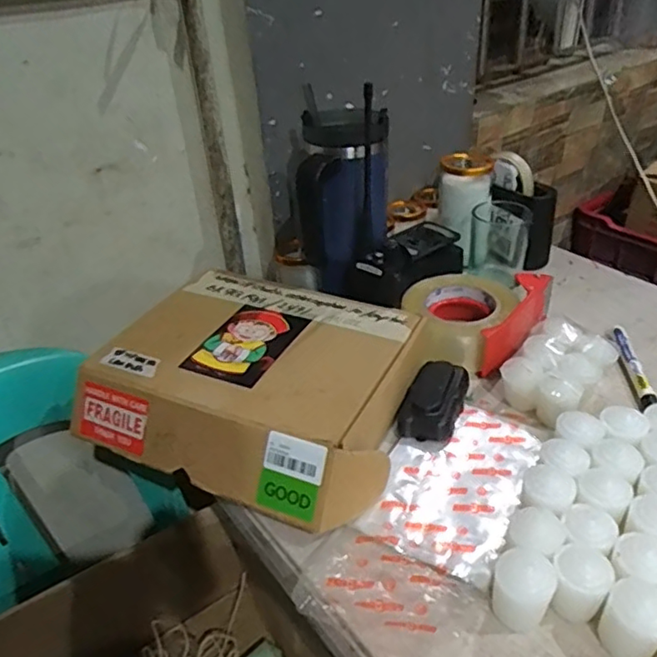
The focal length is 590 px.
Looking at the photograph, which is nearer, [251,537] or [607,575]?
[607,575]

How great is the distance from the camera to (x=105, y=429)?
1.742 feet

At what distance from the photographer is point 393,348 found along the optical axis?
0.543 meters

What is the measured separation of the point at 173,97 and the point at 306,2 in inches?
6.99

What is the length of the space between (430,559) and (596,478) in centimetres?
14.7

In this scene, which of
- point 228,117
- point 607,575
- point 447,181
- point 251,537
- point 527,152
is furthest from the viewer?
point 527,152

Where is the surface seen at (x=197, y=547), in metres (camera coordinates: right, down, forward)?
(-0.152, 0.254, 0.680)

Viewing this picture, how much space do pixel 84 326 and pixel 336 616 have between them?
0.437m

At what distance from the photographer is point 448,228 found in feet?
2.586

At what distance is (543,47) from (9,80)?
1.151 metres

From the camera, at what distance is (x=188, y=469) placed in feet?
1.624

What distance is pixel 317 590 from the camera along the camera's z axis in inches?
16.20

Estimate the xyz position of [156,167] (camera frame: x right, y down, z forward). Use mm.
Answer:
(-192, -180, 652)

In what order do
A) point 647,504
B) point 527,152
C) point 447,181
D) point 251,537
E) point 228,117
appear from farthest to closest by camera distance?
point 527,152
point 447,181
point 228,117
point 251,537
point 647,504

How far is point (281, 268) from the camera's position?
731 mm

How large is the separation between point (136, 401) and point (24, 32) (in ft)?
1.098

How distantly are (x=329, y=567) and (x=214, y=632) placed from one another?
36.2 centimetres

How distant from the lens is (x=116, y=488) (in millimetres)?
783

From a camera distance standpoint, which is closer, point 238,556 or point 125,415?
point 125,415

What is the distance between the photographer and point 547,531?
0.418 m

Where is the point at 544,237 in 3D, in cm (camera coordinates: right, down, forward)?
(29.4, -12.4, 79.5)

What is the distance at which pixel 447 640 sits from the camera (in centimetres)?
39.0

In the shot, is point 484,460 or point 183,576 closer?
point 484,460
